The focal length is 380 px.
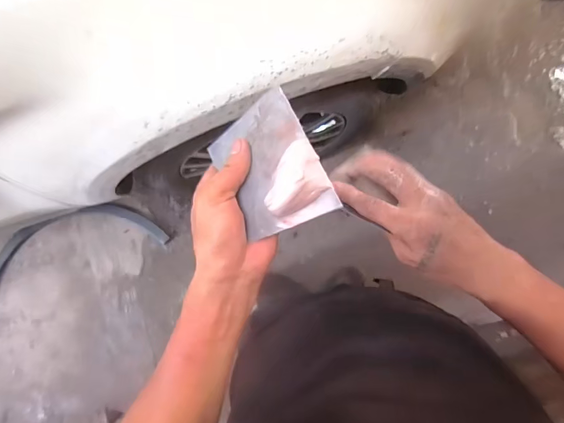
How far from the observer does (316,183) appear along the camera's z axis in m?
0.300

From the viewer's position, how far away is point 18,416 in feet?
4.549

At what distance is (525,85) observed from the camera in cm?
137.2

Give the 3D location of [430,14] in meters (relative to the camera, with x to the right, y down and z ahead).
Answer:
(0.267, -0.355, 0.688)

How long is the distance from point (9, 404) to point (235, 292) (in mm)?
1564

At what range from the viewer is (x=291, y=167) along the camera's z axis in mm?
303

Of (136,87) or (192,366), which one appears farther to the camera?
(136,87)

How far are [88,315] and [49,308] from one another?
0.161 meters

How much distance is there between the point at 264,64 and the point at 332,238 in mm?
843

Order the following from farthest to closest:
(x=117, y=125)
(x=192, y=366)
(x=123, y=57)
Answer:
(x=117, y=125), (x=123, y=57), (x=192, y=366)

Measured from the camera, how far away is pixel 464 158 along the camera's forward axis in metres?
1.364

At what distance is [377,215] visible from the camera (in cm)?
36.1

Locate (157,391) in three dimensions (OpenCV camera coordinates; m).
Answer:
(-0.107, 0.155, 0.321)

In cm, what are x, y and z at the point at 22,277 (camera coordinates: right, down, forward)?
(-98.8, 25.1, 139.7)

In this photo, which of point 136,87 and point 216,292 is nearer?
point 216,292

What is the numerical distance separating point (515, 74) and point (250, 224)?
1.436 m

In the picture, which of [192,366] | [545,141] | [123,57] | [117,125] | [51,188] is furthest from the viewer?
[545,141]

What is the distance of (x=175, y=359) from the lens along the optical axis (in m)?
0.317

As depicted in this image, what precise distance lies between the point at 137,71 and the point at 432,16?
0.532 meters

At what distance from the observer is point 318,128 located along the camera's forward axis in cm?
105.4

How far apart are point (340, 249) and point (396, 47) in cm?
77.3

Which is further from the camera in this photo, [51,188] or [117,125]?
[51,188]

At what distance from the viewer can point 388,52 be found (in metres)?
0.683
